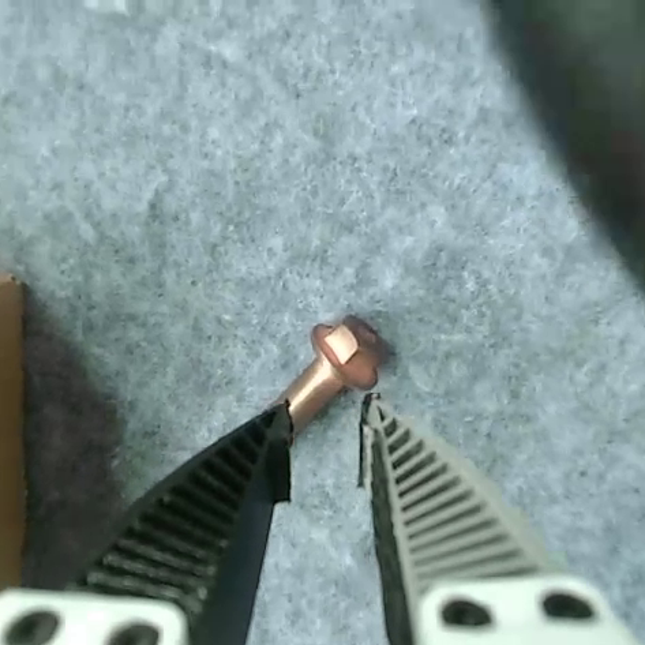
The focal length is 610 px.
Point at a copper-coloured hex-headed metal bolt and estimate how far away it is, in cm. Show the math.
Location: (349, 348)
Edge pixels: (282, 394), (378, 335)
Apparent size = sqrt((378 - 282)^2 + (394 - 335)^2) = 113 px
Real size ≈ 2.9 cm
Distance from the camera = focal length * real size / apparent size = 610 * 2.9 / 113 = 15.7 cm
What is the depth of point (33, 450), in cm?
17.5
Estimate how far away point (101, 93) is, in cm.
14.1
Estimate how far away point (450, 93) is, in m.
0.136
